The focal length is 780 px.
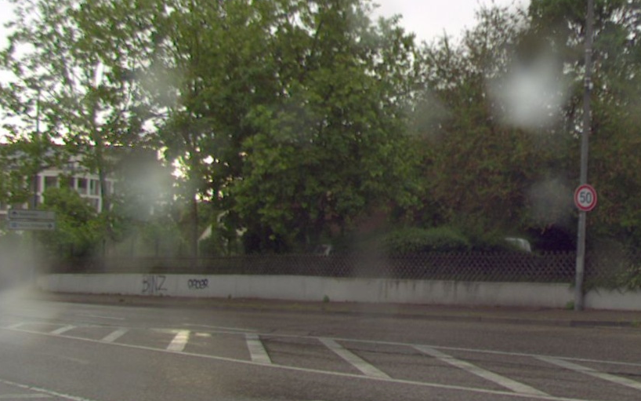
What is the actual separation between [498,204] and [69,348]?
11.3 metres

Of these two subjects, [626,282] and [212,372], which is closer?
[212,372]

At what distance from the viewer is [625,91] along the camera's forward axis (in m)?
21.1

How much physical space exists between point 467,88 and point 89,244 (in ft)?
92.9

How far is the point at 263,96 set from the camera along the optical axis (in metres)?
26.2

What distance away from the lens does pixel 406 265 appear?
965 inches

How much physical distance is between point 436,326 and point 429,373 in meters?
6.68

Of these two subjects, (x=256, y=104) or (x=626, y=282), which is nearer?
(x=626, y=282)

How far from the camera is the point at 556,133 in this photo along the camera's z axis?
19.3 metres

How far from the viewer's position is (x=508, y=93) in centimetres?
1938

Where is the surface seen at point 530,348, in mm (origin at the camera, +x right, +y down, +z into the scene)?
(3329, 2288, 12029)

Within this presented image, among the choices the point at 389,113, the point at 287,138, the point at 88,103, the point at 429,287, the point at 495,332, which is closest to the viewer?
the point at 495,332

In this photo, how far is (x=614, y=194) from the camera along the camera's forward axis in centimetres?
1807

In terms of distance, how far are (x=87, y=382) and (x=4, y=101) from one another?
1289 inches

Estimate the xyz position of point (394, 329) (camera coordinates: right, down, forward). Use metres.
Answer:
(1.55, 2.61, 16.24)

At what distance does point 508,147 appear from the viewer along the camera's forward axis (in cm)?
1882

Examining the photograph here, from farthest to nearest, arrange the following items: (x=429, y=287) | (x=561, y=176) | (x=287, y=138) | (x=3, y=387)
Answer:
(x=287, y=138), (x=429, y=287), (x=561, y=176), (x=3, y=387)

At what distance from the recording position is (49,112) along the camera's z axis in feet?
115

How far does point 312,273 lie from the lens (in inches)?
990

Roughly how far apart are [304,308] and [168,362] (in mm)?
10751

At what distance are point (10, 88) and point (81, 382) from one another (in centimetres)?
3389

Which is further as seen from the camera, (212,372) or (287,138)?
(287,138)

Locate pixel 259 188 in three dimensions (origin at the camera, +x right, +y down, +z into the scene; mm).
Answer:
(-1859, -336, 25709)
